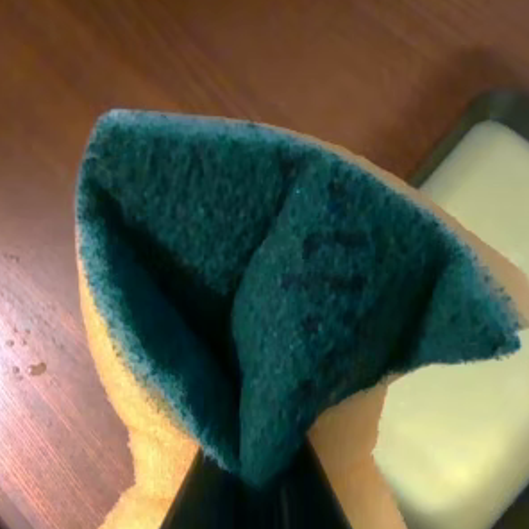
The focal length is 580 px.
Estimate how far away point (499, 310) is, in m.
0.09
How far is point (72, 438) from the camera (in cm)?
41.6
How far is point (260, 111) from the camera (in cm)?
43.6
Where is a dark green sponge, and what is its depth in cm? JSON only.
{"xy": [286, 286], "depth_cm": 8.5}
